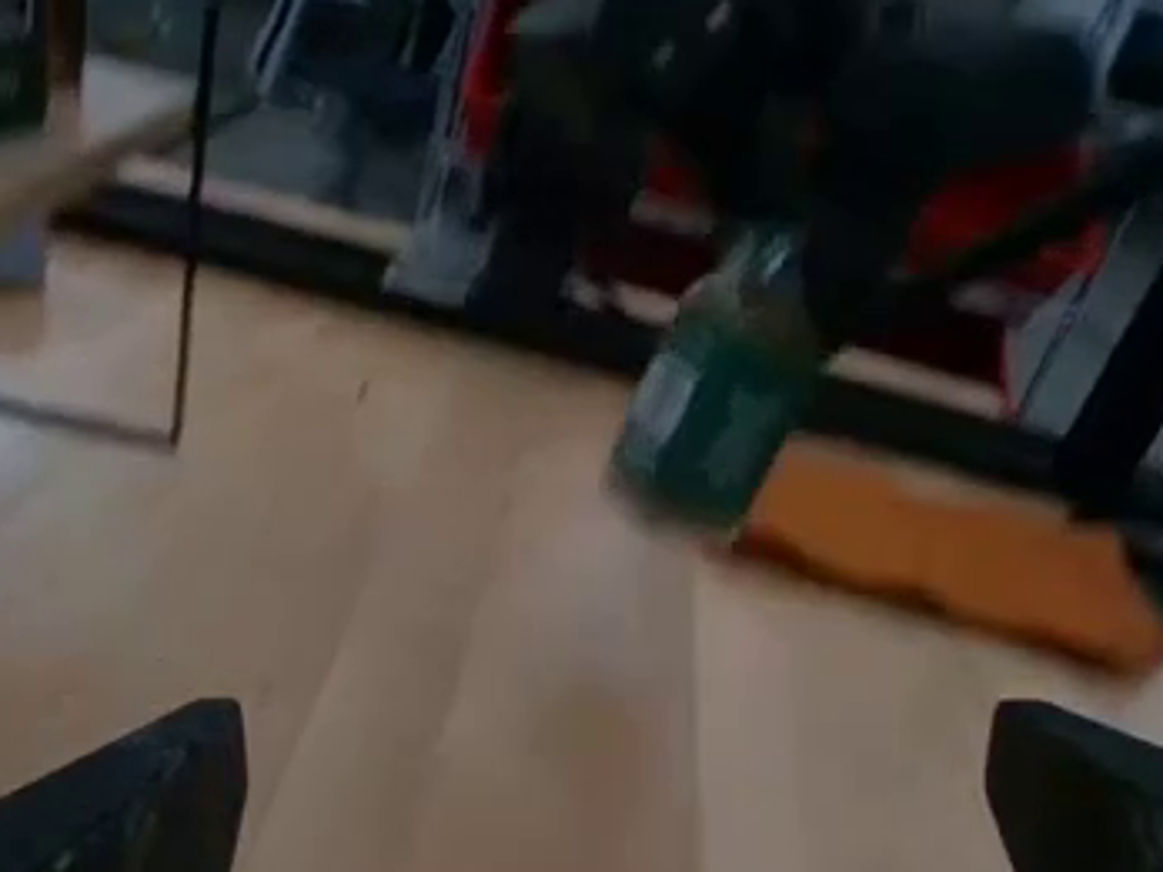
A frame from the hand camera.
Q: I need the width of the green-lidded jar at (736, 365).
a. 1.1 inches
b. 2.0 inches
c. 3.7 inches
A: b.
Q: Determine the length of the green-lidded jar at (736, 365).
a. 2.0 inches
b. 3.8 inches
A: b.
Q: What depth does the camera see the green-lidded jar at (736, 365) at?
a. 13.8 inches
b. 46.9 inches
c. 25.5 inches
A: a.
